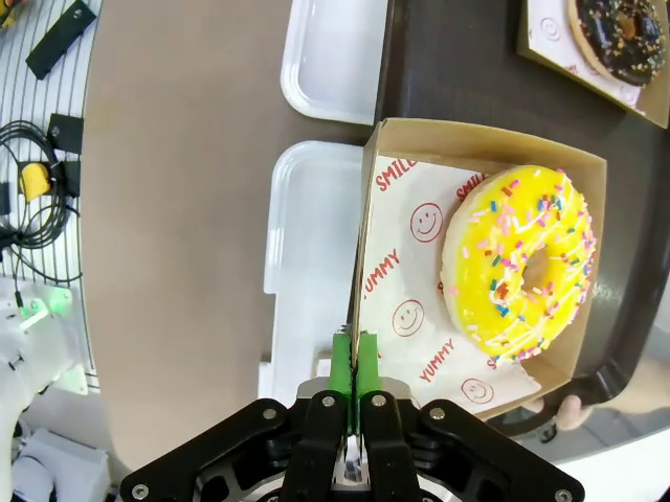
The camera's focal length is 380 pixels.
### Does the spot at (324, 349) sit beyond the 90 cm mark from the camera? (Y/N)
N

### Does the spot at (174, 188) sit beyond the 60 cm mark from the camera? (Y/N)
N

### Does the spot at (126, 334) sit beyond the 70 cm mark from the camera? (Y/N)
N

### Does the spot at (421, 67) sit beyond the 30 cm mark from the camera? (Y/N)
N

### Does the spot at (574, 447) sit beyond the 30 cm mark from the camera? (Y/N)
Y

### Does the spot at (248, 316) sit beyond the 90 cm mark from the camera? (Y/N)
N

